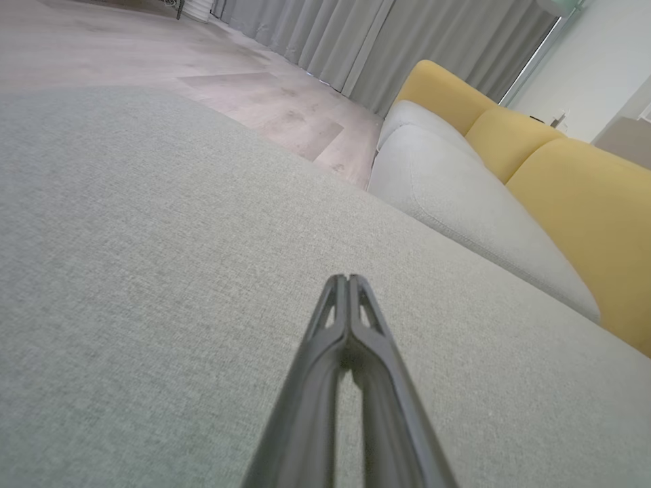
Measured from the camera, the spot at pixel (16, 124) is 9 inches away.
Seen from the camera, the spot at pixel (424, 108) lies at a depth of 103 inches.
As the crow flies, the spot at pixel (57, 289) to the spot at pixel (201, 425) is 4 inches.
